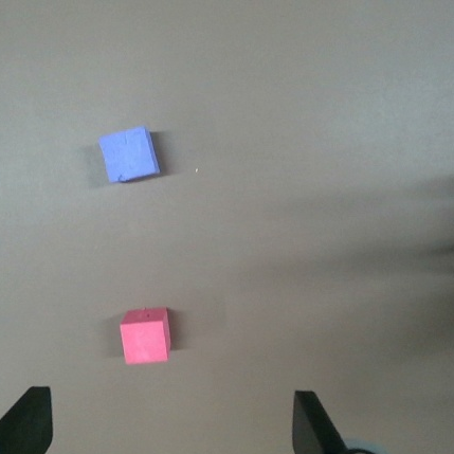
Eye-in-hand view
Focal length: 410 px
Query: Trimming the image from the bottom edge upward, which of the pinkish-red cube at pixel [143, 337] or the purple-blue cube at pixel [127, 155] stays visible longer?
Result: The purple-blue cube.
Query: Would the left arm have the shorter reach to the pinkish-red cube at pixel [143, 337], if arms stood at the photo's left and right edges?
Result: Yes.
